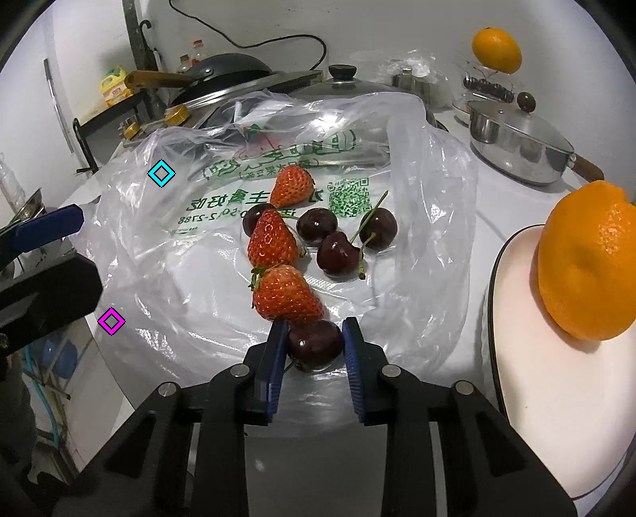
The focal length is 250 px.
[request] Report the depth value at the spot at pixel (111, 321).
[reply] approximately 0.147 m
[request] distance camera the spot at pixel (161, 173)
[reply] approximately 0.196 m
